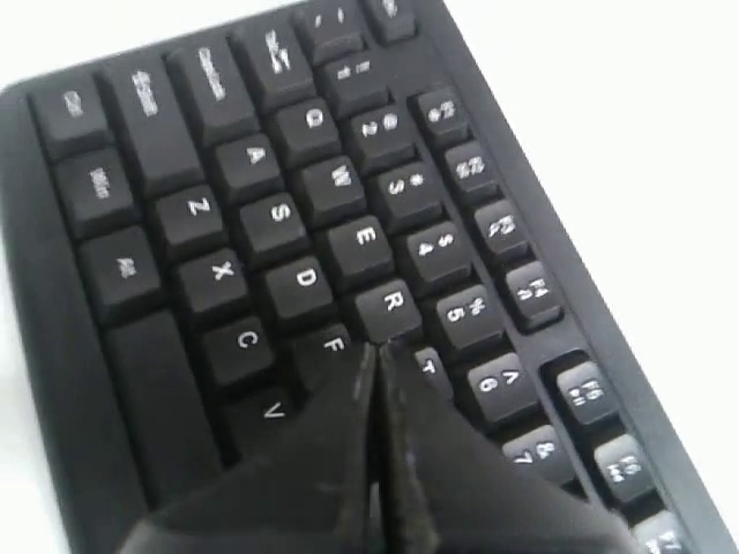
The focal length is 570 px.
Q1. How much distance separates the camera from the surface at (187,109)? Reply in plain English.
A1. That's 16.0 cm.

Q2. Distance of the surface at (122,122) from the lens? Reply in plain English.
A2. I'd say 15.5 cm.

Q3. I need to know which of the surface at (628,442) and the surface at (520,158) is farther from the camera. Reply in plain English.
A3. the surface at (520,158)

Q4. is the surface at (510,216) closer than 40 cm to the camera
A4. yes

